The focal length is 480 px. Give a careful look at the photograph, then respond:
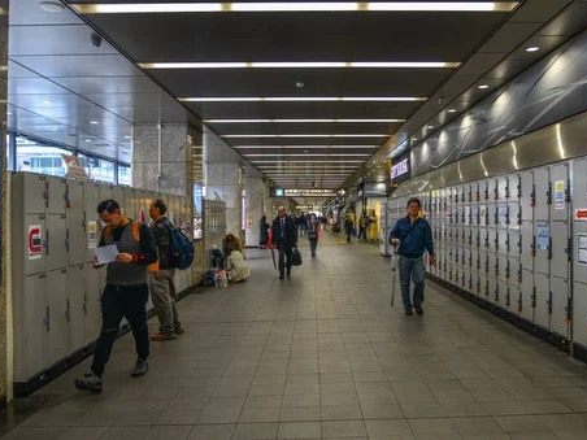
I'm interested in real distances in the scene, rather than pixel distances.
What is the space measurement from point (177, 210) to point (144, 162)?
7.60 feet

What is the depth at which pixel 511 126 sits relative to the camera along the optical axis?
7.78 m

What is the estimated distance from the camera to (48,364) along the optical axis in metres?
4.85

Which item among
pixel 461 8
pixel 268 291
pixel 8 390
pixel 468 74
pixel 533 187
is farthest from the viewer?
pixel 268 291

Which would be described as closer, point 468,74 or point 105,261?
point 105,261

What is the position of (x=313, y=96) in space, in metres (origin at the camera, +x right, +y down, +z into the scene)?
(0.39, -2.37, 9.28)

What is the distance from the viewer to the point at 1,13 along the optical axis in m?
4.24

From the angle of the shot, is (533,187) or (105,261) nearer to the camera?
(105,261)

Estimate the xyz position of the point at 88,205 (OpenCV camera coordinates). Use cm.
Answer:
(-247, -17, 580)

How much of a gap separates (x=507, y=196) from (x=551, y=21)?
101 inches

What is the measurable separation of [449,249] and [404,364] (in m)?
5.74

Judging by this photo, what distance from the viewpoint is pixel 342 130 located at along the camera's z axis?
12.8m

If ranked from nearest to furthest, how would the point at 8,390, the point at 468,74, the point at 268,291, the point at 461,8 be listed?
the point at 8,390 < the point at 461,8 < the point at 468,74 < the point at 268,291

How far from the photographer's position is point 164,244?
5991 millimetres

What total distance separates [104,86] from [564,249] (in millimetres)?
7462

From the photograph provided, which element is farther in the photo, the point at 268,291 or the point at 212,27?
the point at 268,291

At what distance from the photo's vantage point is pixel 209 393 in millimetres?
4496

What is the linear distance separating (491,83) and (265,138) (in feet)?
23.2

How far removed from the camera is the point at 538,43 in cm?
652

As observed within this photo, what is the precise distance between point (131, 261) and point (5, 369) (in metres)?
1.41

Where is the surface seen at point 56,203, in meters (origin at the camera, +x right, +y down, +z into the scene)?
(-2.50, -0.18, 5.06)

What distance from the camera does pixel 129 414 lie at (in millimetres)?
4032

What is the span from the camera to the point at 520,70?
7.74 m
